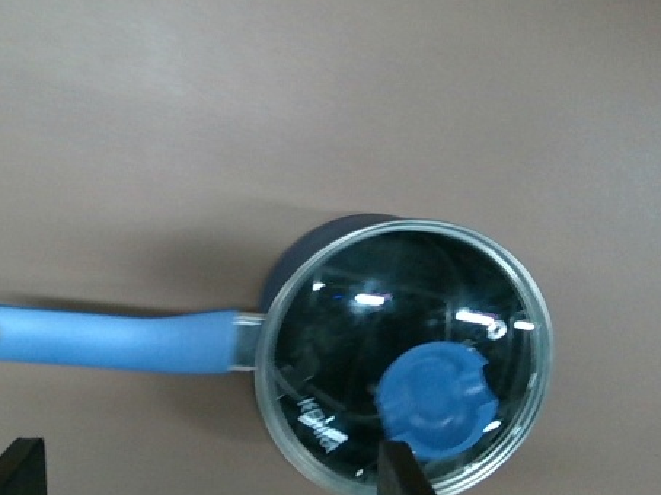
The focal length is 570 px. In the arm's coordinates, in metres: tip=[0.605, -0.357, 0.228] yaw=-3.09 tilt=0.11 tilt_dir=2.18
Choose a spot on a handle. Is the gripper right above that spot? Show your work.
Handle: pixel (194, 344)
Spot straight below the gripper: (214, 263)
Gap right in the image: about -0.012 m
Gap up in the image: about -0.025 m
Image right, in the arm's axes = (cos(yaw), sin(yaw)) = (cos(-3.09), sin(-3.09)) = (-0.999, -0.052)
Image up, in the arm's axes = (-sin(yaw), cos(yaw)) = (0.052, -0.999)
Move = gap right * image right + gap up * image up = -0.012 * (-0.999, -0.052) + (-0.025) * (0.052, -0.999) = (0.011, 0.026) m
Goal = tip + move = (0.605, -0.357) + (0.011, 0.026) = (0.616, -0.331) m
Length of the move = sqrt(0.011^2 + 0.026^2) = 0.028 m
Lined up (within 0.02 m)? 0.028 >= 0.02, so no
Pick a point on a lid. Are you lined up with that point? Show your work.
Lid: pixel (408, 334)
Spot straight below the gripper: (214, 263)
Gap right in the image: about 0.111 m
Gap up in the image: about -0.025 m
Image right, in the arm's axes = (cos(yaw), sin(yaw)) = (cos(-3.09), sin(-3.09)) = (-0.999, -0.052)
Image up, in the arm's axes = (-sin(yaw), cos(yaw)) = (0.052, -0.999)
Move = gap right * image right + gap up * image up = 0.111 * (-0.999, -0.052) + (-0.025) * (0.052, -0.999) = (-0.112, 0.019) m
Goal = tip + move = (0.605, -0.357) + (-0.112, 0.019) = (0.493, -0.338) m
Length of the move = sqrt((-0.112)^2 + 0.019^2) = 0.114 m
Lined up (within 0.02 m)? 0.114 >= 0.02, so no
